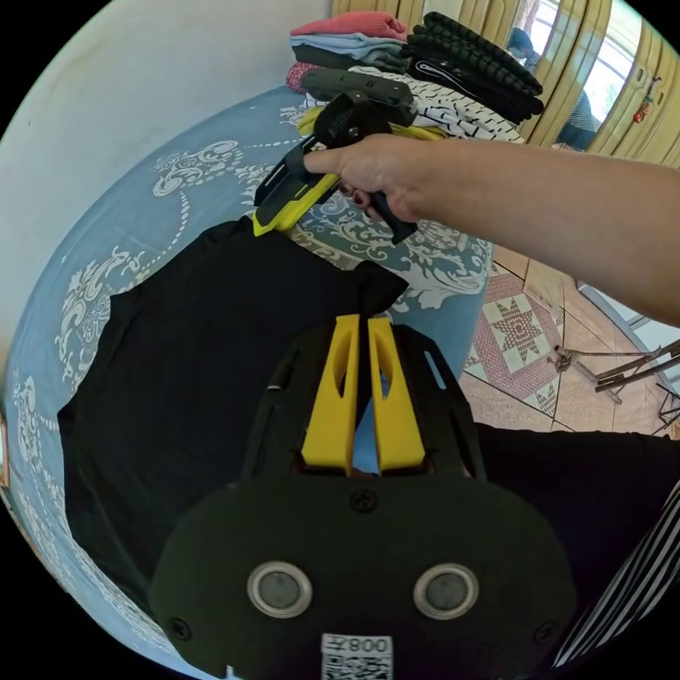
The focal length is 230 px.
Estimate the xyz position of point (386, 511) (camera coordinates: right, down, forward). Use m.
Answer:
(0.010, 0.041, 0.046)

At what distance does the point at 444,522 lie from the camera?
0.042m

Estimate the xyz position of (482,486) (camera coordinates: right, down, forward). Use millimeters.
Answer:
(36, 40, 47)

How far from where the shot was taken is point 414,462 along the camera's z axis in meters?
0.062

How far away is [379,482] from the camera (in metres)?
0.052

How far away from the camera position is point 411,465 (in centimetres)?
6.2

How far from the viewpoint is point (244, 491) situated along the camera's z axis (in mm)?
52

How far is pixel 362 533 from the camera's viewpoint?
0.140 feet

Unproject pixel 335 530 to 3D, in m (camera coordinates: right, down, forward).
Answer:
(-0.002, 0.045, 0.044)

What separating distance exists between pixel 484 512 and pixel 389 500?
2.5 cm

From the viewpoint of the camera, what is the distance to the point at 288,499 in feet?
0.165

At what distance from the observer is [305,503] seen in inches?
1.95

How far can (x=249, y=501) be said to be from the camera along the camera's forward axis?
0.050 metres
